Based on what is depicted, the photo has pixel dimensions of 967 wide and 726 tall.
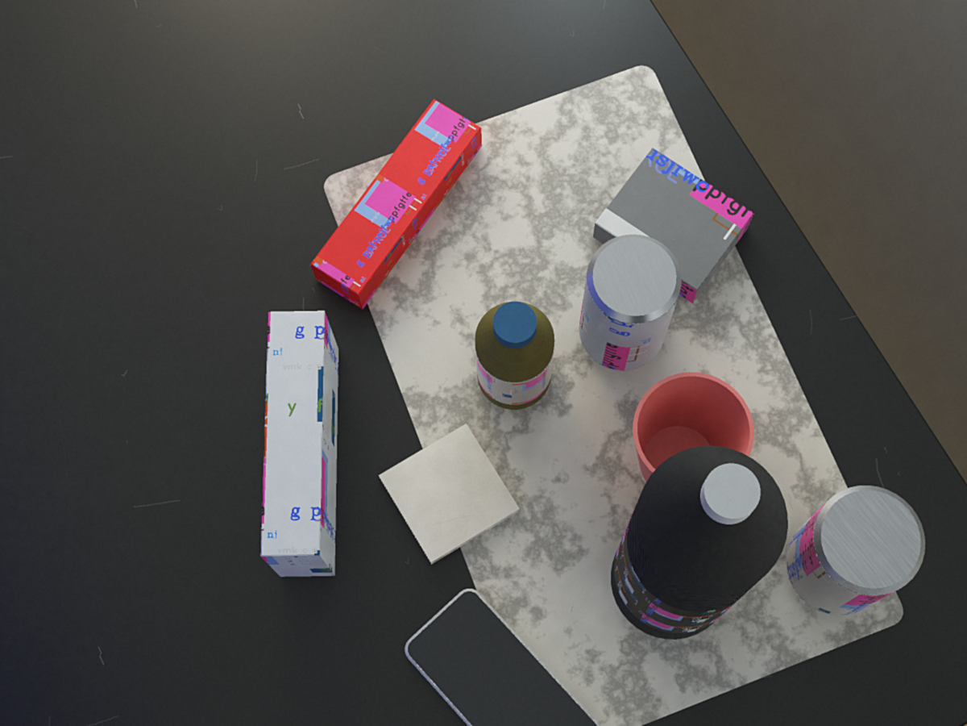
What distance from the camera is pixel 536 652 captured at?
42.08 inches

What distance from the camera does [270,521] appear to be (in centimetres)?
100.7

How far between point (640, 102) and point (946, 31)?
1.362 feet

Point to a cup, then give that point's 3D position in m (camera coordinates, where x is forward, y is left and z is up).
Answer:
(690, 419), at (1.097, -0.154, -0.042)

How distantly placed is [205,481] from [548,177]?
360 millimetres

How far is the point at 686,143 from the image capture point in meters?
1.185

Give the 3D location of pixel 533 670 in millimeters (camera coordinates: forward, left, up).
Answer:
(1057, -36, -221)

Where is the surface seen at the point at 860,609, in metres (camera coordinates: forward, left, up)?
(1.048, -0.268, -0.175)

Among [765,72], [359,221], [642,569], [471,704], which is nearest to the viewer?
[642,569]

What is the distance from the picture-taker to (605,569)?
108.6 cm

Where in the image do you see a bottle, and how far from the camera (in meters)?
[514, 355], 1.025 meters

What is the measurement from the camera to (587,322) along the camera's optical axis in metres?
1.073

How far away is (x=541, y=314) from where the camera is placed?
104.8 centimetres

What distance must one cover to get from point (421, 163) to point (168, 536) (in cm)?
34.3

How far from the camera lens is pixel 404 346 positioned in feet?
3.734

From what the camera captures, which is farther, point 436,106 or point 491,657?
point 436,106

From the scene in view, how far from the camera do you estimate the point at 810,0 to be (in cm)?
166.9

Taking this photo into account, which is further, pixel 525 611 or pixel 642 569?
pixel 525 611

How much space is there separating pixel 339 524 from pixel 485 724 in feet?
0.597
